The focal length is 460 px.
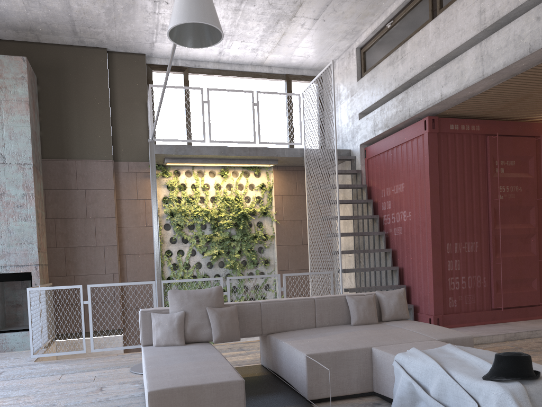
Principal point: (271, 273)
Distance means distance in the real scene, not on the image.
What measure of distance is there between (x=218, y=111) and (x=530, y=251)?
20.1 feet

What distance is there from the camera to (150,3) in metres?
6.91

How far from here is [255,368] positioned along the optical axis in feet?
16.8

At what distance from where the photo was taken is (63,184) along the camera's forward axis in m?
8.08

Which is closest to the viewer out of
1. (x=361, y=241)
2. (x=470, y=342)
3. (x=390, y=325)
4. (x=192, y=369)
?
(x=192, y=369)

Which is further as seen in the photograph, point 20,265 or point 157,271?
point 20,265

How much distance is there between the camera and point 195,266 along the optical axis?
8990mm

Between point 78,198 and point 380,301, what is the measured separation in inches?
223

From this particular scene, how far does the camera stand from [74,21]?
7.33 m

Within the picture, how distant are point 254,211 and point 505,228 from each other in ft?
14.8

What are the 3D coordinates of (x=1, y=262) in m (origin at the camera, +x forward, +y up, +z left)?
(7.11, 0.17, 4.13)

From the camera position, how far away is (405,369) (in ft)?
11.5

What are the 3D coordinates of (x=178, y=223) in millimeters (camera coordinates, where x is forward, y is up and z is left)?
(8832, 953, 1757)

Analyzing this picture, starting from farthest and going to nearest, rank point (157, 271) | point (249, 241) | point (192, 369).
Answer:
point (249, 241)
point (157, 271)
point (192, 369)

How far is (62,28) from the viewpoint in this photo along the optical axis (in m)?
7.53

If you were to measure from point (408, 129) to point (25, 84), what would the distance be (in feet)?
19.5

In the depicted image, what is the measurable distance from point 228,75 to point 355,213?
146 inches

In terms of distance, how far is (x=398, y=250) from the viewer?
763 cm

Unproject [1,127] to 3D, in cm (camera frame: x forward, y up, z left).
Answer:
(708, 222, 411)

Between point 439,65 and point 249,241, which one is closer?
point 439,65

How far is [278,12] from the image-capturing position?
289 inches

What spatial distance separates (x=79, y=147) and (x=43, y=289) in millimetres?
3116

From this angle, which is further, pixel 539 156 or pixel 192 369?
pixel 539 156
